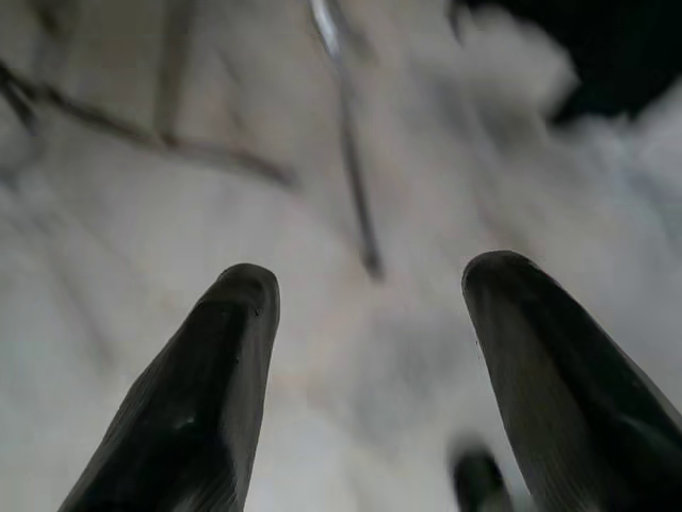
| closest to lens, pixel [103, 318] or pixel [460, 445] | pixel [460, 445] |
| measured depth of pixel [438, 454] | 62.5 cm |
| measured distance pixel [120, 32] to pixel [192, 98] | 26.9 cm |
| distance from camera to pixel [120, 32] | 96.1 cm |
